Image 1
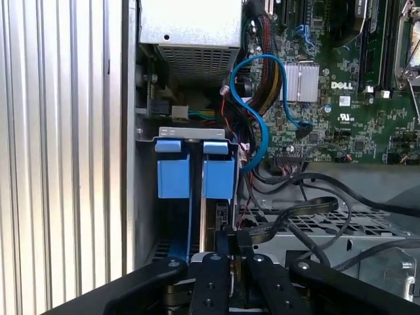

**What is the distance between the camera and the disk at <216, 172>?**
~17.6 centimeters

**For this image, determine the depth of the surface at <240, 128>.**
~25.6 centimeters

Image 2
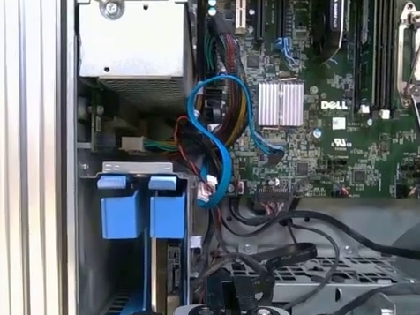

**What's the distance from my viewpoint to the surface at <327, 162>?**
~35.2 centimeters

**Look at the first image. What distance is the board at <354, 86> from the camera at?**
~30.5 centimeters

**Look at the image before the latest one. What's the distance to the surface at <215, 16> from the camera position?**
~15.7 centimeters

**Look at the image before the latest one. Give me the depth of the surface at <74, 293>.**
~35.0 centimeters

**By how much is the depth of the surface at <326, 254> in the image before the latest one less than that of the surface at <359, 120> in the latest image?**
11.1 centimeters

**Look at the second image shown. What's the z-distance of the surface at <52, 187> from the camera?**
~37.3 centimeters

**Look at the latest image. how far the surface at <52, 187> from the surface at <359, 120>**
~32.8 centimeters

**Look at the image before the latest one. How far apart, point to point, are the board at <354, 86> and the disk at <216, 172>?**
~23.2 centimeters

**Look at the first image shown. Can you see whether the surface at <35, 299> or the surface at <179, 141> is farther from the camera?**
the surface at <35, 299>

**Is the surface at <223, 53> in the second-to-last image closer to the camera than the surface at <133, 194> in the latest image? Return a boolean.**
true

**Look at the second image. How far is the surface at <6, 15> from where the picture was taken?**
~37.5 centimeters

